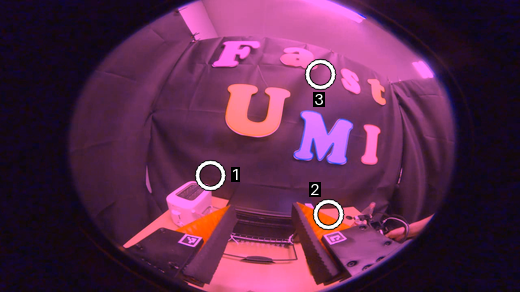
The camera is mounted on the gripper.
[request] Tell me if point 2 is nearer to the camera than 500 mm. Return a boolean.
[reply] False
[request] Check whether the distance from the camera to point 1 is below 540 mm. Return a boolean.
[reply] False
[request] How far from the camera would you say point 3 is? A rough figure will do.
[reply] Approximately 653 mm.
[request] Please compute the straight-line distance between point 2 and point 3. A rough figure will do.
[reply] ~1022 mm
